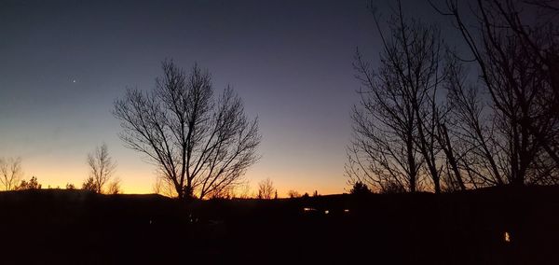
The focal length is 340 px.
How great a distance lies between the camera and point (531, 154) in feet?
12.5

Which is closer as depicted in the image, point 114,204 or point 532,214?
point 532,214

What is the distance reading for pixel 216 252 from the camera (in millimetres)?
14555

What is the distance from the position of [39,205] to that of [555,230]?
28.2 m

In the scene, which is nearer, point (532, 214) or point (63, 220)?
point (532, 214)

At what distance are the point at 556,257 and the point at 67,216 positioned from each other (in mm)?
25401

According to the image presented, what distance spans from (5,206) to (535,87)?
28901mm

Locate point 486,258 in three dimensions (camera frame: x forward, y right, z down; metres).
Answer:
(6.23, 3.74, 2.28)

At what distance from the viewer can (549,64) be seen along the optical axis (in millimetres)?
2551

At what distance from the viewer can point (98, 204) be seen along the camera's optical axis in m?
21.1

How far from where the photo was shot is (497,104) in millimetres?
2754

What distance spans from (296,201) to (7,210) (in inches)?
882

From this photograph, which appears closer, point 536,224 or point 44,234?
point 536,224

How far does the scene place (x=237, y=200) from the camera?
20.5 metres

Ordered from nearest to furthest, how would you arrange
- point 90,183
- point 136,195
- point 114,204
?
point 114,204
point 136,195
point 90,183

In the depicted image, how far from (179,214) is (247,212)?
28.7ft

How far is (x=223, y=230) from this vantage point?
814 inches

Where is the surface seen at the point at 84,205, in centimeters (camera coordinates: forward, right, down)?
(2236, -1265, 474)

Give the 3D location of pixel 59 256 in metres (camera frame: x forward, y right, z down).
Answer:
(15.16, -9.68, 5.42)

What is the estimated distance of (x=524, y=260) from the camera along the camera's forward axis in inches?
224

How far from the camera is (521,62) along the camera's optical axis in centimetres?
402

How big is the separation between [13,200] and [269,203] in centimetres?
2192

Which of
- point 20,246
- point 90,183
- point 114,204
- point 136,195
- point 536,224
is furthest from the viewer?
point 90,183
